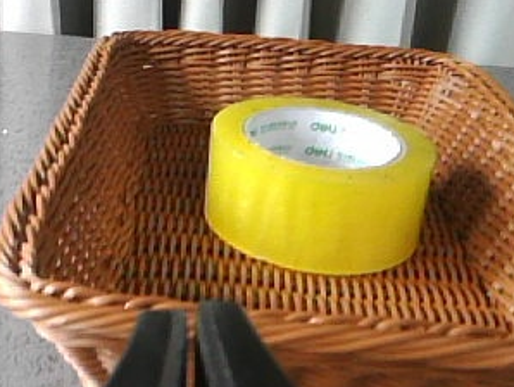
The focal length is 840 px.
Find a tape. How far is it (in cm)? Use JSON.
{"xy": [318, 183], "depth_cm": 38.1}
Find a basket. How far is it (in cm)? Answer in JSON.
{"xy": [68, 289], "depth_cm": 26.8}
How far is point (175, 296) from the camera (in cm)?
37.8
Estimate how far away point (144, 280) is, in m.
0.387
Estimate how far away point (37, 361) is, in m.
0.343
